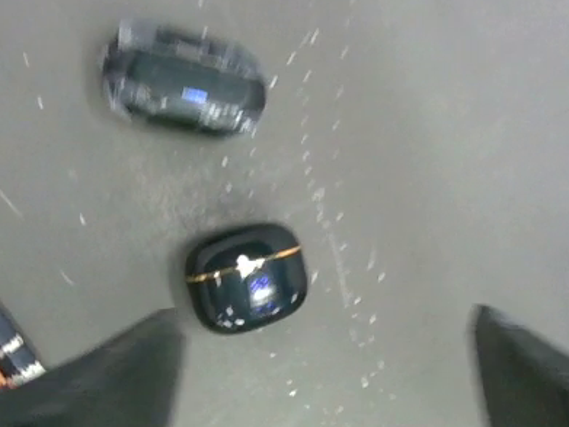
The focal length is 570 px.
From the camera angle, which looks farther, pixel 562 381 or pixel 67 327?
pixel 67 327

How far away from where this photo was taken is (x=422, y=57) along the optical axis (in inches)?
12.37

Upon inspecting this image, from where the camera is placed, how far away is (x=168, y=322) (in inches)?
5.59

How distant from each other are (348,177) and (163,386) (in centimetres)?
17.5

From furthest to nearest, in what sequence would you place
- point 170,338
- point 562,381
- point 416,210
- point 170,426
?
point 416,210, point 170,426, point 170,338, point 562,381

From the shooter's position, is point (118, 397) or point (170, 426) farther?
point (170, 426)

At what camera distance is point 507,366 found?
0.388 ft

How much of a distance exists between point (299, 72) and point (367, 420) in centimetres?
18.0

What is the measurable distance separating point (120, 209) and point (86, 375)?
14.8 centimetres

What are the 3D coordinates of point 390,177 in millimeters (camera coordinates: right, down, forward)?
(57, -19, 301)

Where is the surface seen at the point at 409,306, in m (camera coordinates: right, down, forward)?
(0.068, 0.051, 0.303)

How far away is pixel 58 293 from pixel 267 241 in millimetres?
86

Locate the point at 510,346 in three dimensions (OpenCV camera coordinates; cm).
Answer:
(4.8, 2.8, 11.7)

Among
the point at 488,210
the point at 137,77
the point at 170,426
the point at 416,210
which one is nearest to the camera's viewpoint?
the point at 137,77

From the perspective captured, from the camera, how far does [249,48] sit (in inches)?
10.63

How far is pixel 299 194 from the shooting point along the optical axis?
277 mm

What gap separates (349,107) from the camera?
29.2cm

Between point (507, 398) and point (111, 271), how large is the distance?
17.0cm

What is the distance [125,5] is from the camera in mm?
247

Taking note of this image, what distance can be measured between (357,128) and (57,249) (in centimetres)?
15.3

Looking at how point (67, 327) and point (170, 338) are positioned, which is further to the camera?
point (67, 327)

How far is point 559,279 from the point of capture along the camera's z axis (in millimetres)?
355

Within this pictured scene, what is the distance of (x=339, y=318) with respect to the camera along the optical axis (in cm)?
28.4
